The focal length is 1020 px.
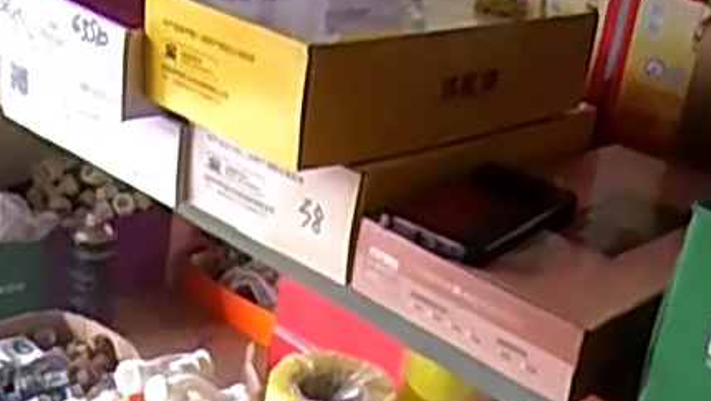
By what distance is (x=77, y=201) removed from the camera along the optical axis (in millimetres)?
1525

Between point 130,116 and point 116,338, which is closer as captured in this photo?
point 130,116

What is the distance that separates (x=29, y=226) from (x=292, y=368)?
21.70 inches

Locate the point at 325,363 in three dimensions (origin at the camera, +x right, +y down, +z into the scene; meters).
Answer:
(-0.032, 0.176, 1.101)

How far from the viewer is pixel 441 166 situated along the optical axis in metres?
0.72

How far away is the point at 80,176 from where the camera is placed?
60.18 inches

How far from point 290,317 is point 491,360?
2.694ft

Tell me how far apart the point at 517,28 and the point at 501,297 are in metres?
0.24

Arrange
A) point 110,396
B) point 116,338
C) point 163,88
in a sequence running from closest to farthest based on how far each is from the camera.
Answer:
point 163,88, point 110,396, point 116,338

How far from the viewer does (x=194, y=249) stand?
1.59 m

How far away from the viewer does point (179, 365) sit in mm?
1218

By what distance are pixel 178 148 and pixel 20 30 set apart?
0.574 feet

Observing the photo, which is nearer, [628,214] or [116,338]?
[628,214]

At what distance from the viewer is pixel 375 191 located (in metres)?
0.68

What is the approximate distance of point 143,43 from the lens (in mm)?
728

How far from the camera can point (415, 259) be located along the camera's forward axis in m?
0.67

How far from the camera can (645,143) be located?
105.2cm

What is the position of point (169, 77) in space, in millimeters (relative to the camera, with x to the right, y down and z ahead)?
(-135, -90, 744)

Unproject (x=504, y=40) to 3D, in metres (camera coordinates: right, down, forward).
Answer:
(0.110, -0.118, 0.753)

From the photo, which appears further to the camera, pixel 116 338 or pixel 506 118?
pixel 116 338

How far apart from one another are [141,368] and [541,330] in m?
0.68

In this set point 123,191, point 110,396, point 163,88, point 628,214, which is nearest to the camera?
point 163,88

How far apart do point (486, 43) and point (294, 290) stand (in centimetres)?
74.2
